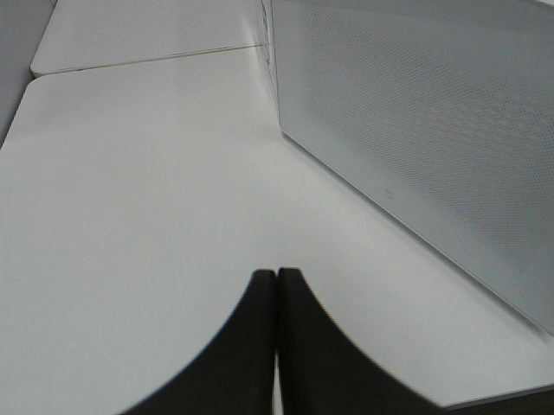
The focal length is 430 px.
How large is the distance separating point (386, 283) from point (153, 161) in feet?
1.013

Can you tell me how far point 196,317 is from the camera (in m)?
0.386

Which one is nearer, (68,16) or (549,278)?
(549,278)

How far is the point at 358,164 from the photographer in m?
0.439

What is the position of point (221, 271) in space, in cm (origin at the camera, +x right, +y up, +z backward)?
(-5.3, -8.1, -41.5)

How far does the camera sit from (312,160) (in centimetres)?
50.6

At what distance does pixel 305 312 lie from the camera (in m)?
0.092

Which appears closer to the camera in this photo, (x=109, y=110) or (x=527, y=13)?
(x=527, y=13)

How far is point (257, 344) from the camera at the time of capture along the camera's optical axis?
7.9cm

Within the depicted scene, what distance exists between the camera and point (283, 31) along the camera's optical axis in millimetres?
423

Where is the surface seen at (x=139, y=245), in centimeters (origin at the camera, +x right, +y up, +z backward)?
(-14.0, -5.8, -44.4)

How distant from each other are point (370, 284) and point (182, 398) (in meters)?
0.352

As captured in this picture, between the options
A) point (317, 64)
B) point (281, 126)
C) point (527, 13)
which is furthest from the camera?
point (281, 126)

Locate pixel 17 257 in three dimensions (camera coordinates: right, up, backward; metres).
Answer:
(-0.266, -0.071, -0.446)

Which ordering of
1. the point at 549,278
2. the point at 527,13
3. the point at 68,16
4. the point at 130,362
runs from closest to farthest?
1. the point at 527,13
2. the point at 549,278
3. the point at 130,362
4. the point at 68,16

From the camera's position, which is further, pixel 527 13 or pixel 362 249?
pixel 362 249

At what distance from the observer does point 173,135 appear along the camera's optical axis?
1.825 ft

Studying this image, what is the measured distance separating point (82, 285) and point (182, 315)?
0.354 ft

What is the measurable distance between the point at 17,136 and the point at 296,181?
386 mm

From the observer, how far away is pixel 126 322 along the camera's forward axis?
0.388 meters

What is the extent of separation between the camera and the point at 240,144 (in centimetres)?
53.4

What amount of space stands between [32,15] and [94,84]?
0.220m

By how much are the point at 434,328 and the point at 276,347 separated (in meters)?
0.305
